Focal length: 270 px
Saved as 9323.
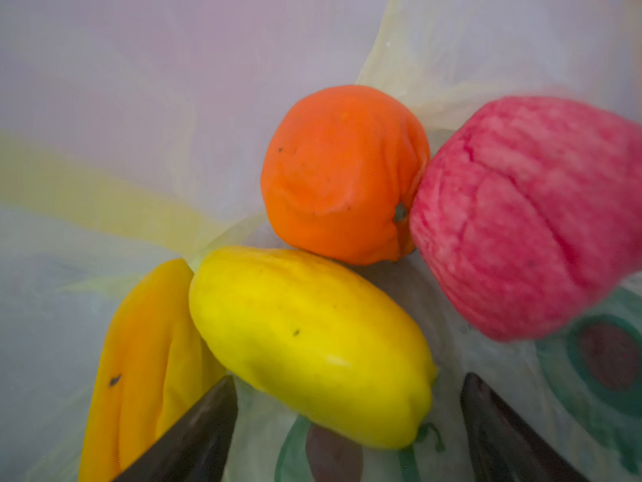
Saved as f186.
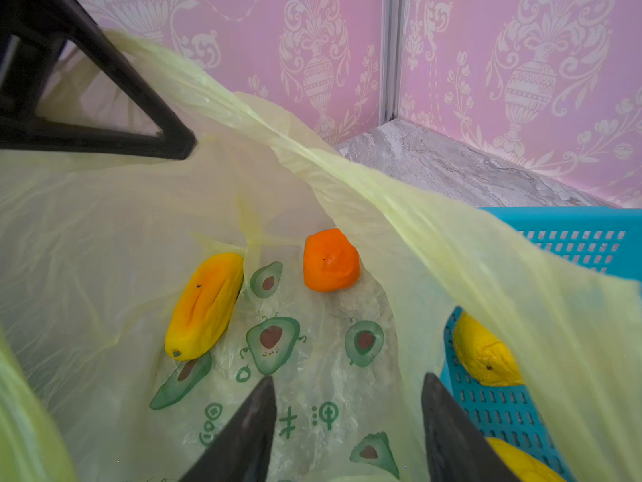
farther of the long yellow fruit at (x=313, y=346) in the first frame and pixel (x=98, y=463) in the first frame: pixel (x=98, y=463) in the first frame
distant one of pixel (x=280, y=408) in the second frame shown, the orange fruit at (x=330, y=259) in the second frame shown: orange fruit at (x=330, y=259) in the second frame shown
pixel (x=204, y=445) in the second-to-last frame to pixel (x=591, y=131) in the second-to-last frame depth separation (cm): 2.0
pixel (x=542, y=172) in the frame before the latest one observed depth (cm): 6.2
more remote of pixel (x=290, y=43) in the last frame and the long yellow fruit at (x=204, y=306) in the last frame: pixel (x=290, y=43) in the last frame
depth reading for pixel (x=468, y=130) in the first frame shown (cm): 8.0
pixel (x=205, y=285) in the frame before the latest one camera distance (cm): 10.8
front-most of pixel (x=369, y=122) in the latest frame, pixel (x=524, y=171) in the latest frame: pixel (x=524, y=171) in the latest frame
